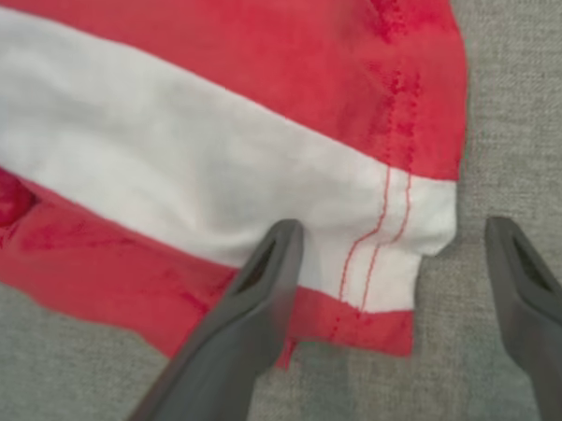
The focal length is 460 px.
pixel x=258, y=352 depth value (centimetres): 8.2
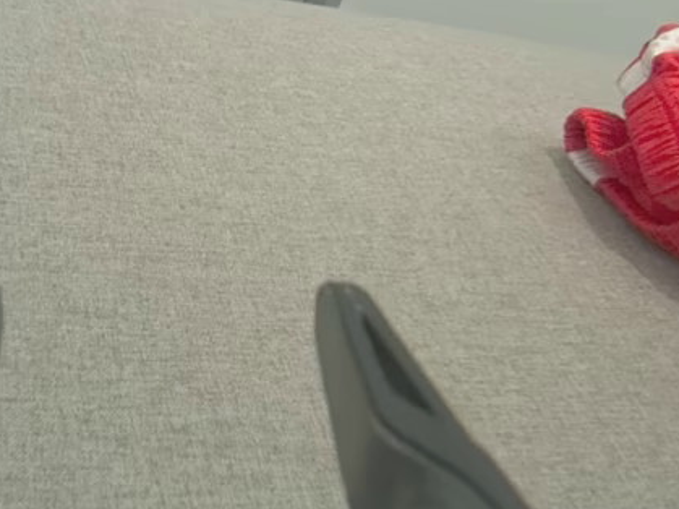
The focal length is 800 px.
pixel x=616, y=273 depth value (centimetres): 31.2
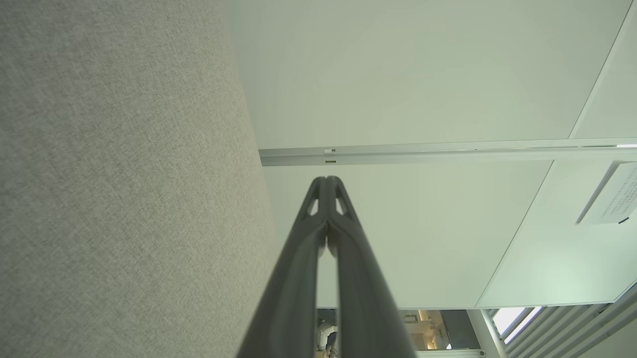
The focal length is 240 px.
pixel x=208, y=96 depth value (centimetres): 26.7
